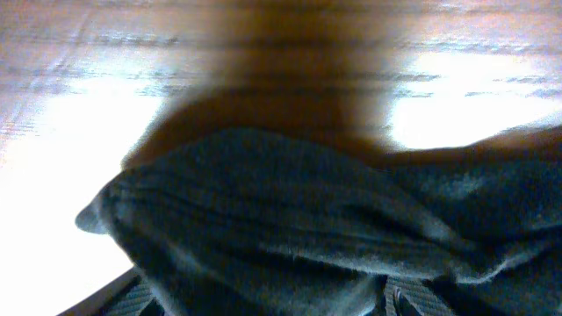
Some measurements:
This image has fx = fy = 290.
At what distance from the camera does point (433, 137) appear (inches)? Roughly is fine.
around 3 in
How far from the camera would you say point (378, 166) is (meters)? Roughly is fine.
around 0.08 m
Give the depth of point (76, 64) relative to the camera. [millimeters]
around 64 mm
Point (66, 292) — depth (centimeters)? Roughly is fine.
around 14 cm
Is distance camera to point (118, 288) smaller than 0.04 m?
no
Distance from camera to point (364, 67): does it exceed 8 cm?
no
